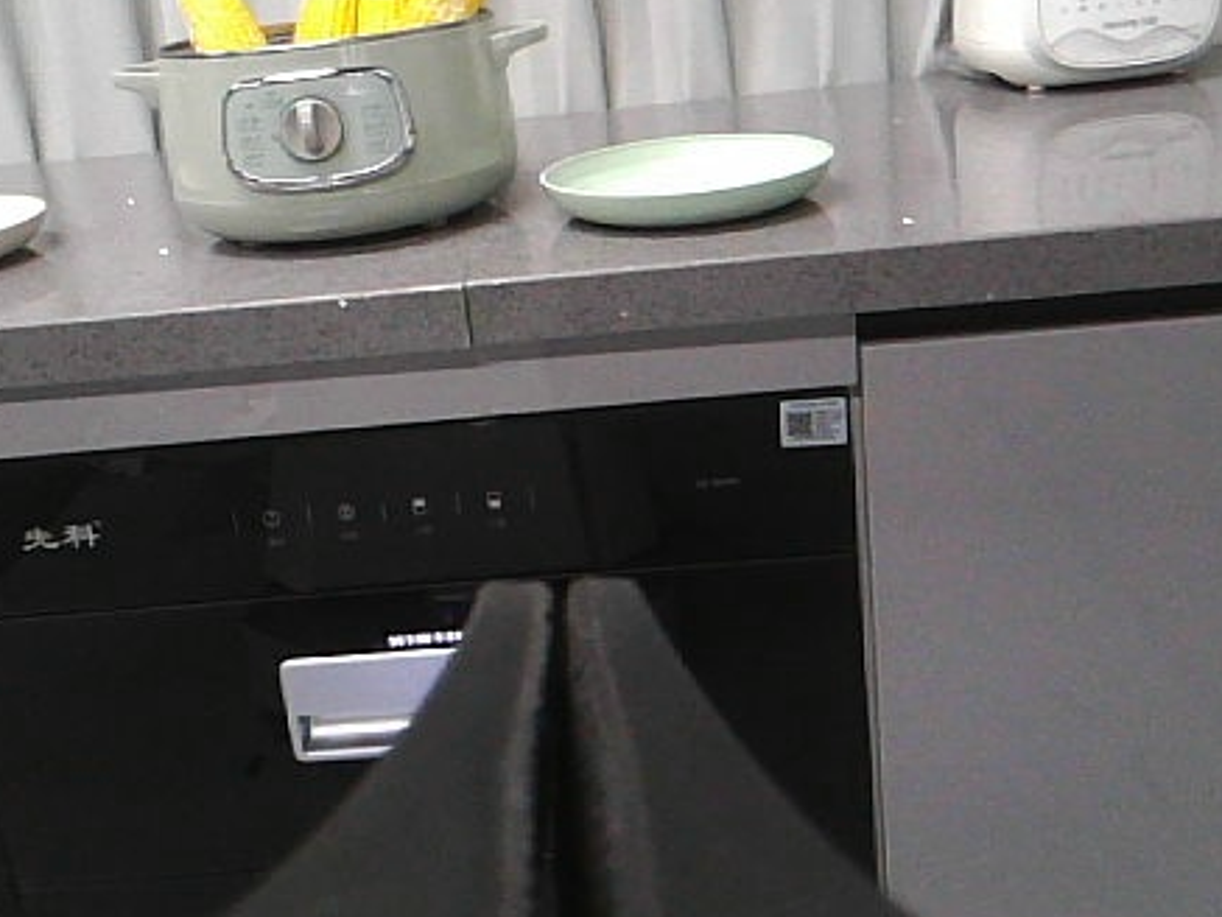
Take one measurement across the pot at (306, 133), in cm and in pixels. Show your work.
True size ≈ 23.7 cm
Edges: (163, 145), (508, 117)
Size in the image = √((508 − 163)² + (145 − 117)²) = 346 px
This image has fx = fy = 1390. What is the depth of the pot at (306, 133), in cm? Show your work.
Distance from the camera = focal length × true size / size in the image = 1390 × 23.7 / 346 = 95.2 cm
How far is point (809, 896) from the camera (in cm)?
7.2
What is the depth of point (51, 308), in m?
0.864
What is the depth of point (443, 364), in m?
0.840
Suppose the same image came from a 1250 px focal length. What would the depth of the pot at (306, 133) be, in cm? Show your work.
Distance from the camera = focal length × true size / size in the image = 1250 × 23.7 / 346 = 85.6 cm
